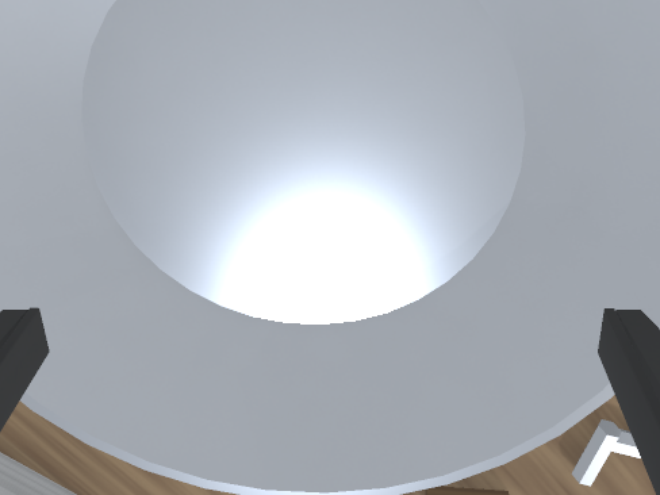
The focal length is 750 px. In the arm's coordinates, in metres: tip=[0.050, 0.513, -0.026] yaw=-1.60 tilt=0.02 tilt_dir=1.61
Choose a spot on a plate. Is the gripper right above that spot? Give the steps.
Plate: at (298, 137)
Going straight down, the gripper lands at: (337, 209)
Gap right in the image ≈ -0.009 m
Gap up in the image ≈ 0.018 m
Image right, in the arm's axes = (cos(yaw), sin(yaw)) = (cos(-1.60), sin(-1.60)) = (-0.029, -1.000)
Image up, in the arm's axes = (-sin(yaw), cos(yaw)) = (1.000, -0.029)
Move = gap right * image right + gap up * image up = -0.009 * (-0.029, -1.000) + 0.018 * (1.000, -0.029) = (0.018, 0.008) m
Target = tip + move = (0.050, 0.513) + (0.018, 0.008) = (0.068, 0.521) m
Distance to move = sqrt(0.018^2 + 0.008^2) = 0.01970 m
Lined up (within 0.02 m)? 0.01970 < 0.02, so yes
